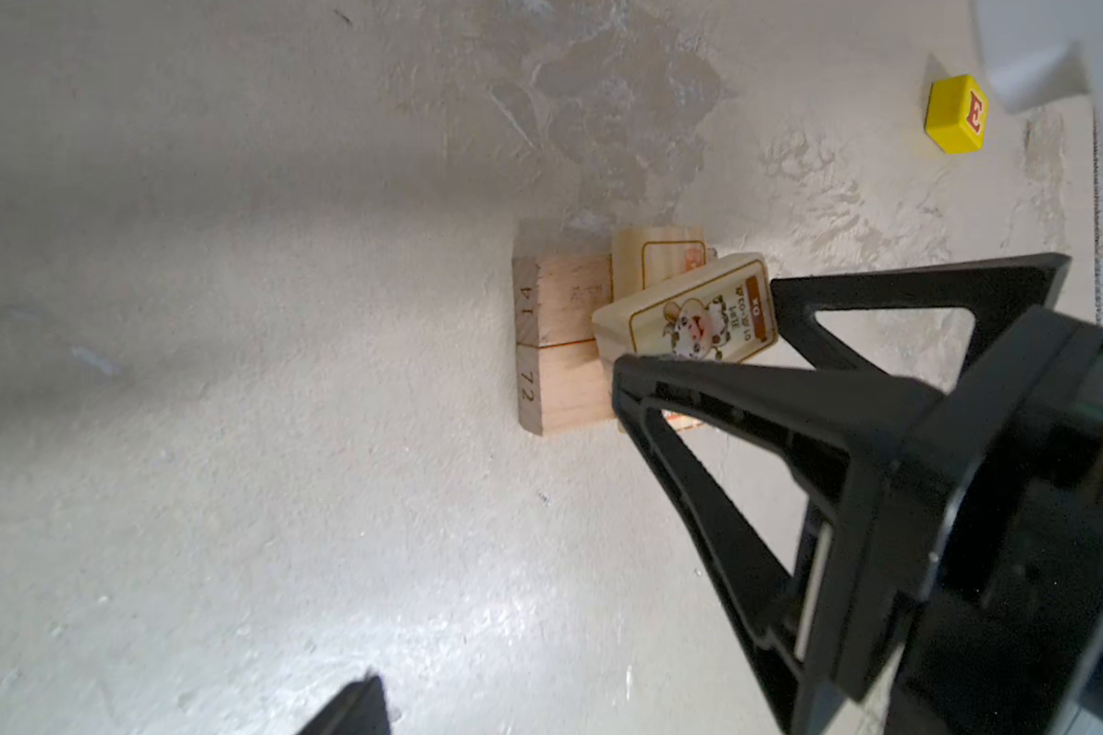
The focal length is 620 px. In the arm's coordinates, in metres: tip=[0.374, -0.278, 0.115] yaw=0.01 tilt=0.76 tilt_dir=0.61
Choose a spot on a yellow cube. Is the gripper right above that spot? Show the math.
Yellow cube: at (958, 98)
Where the gripper would land: (406, 478)
Gap right in the image ≈ 0.292 m
Gap up in the image ≈ 0.135 m
Image right, in the arm's axes = (cos(yaw), sin(yaw)) = (cos(0.01), sin(0.01)) = (1.000, 0.010)
Image up, in the arm's axes = (-sin(yaw), cos(yaw)) = (-0.010, 1.000)
Move = gap right · image right + gap up · image up = 0.292 · (1.000, 0.010) + 0.135 · (-0.010, 1.000) = (0.291, 0.138) m
New position = tip + move = (0.374, -0.278) + (0.291, 0.138) = (0.665, -0.140) m
Length of the move = √(0.291² + 0.138²) = 0.322 m
Lined up (within 0.02 m)? 0.322 ≥ 0.02, so no
